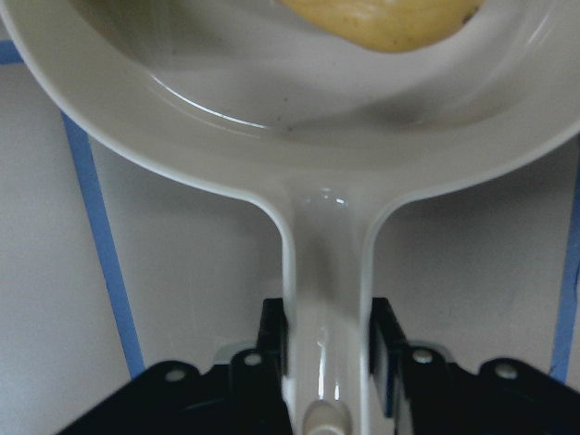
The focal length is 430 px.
Of the surface at (32, 288) and the surface at (211, 188), the camera is closer to the surface at (211, 188).
From the surface at (211, 188) to the surface at (44, 291) it is 14.3 centimetres.
The surface at (470, 332) is at a depth of 23.7 centimetres.
The surface at (44, 291) is at a depth of 23.1 centimetres.
